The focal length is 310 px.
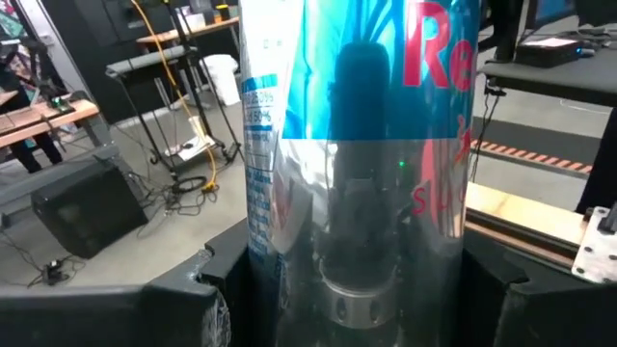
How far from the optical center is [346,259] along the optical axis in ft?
0.221

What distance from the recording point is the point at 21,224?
2601 millimetres

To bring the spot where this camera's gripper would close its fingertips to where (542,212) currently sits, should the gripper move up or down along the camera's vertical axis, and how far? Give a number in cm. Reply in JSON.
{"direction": "down", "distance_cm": 5.2}

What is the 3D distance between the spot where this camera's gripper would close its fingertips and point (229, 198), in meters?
2.397

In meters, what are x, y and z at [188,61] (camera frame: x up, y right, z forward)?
(0.954, -1.014, 2.570)

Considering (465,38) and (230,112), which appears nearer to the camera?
(465,38)

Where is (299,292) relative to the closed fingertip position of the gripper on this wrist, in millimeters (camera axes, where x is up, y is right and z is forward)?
(-7, -13, -40)

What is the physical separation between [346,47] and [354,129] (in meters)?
0.016

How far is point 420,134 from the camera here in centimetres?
6.6

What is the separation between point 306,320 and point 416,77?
5.8 centimetres

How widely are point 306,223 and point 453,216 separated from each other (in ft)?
0.112

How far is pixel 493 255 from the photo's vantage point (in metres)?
0.074

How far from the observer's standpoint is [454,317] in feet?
0.254

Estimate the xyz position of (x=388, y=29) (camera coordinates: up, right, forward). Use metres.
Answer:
(0.029, 0.015, 0.061)

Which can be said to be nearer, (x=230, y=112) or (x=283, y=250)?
(x=283, y=250)

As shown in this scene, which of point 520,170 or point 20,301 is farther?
point 520,170

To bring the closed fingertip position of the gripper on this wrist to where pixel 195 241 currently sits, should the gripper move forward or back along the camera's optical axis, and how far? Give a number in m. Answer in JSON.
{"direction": "forward", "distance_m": 1.955}

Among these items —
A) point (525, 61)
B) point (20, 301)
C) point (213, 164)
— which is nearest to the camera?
point (20, 301)

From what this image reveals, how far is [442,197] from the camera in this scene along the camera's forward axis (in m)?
0.069

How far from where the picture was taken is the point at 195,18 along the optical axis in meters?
3.753

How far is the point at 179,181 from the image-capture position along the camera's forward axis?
271.6cm

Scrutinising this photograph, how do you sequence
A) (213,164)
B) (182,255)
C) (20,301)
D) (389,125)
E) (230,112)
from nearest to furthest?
1. (20,301)
2. (389,125)
3. (182,255)
4. (213,164)
5. (230,112)

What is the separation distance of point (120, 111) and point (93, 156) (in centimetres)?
140.0

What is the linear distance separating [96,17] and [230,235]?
3.006m

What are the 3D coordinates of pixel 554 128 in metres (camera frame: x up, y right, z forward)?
(0.367, 1.871, 2.370)

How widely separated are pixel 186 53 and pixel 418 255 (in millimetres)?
2825

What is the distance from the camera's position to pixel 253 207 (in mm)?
78
